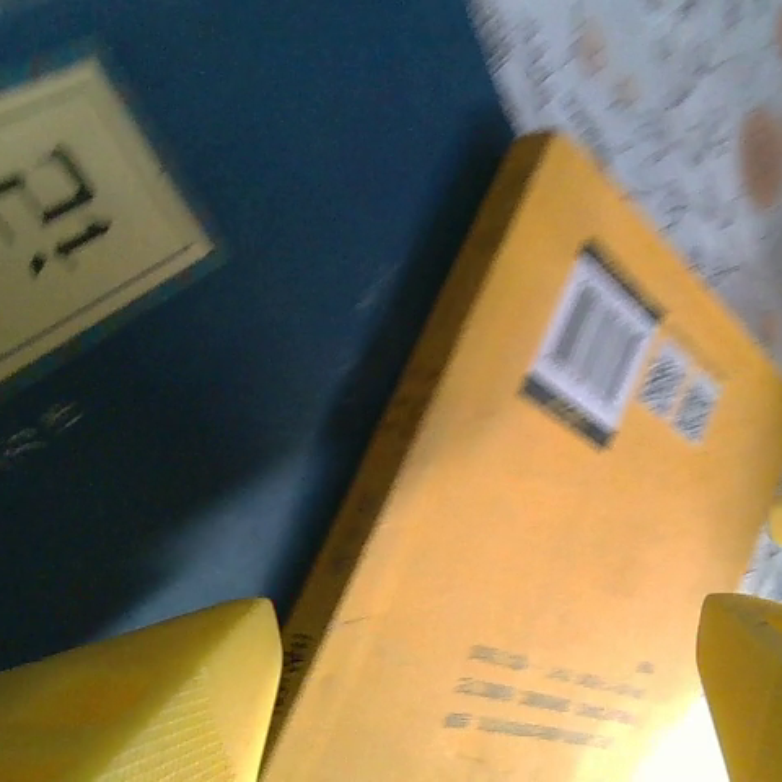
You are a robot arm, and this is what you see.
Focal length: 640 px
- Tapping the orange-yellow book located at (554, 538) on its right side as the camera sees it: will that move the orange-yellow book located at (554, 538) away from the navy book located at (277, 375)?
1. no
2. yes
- 1
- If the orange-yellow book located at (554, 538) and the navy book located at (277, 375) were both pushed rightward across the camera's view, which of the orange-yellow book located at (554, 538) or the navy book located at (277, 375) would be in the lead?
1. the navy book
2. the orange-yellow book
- 2
